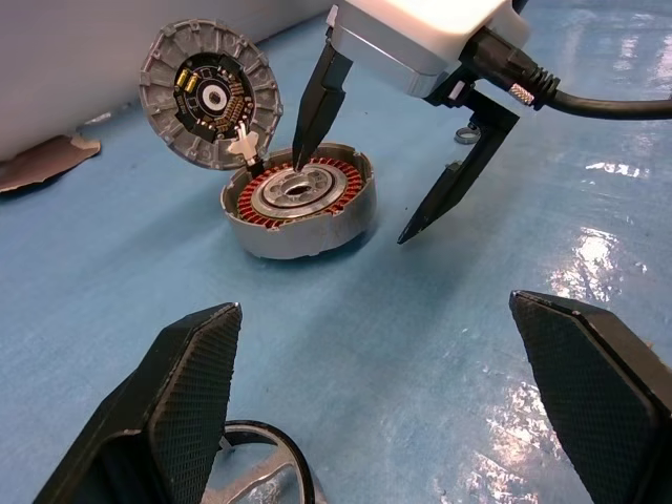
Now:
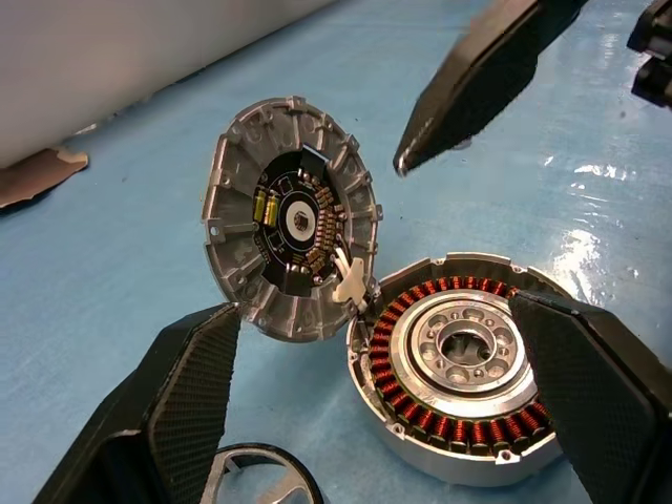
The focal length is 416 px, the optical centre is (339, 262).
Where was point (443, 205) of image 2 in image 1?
hidden
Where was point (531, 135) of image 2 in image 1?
[543, 132]
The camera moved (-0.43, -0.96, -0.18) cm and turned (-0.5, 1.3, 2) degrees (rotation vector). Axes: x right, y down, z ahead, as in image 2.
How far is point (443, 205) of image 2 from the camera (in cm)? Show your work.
In image 1: hidden, so can't triangulate
Depth by eye ~ 27.3 cm
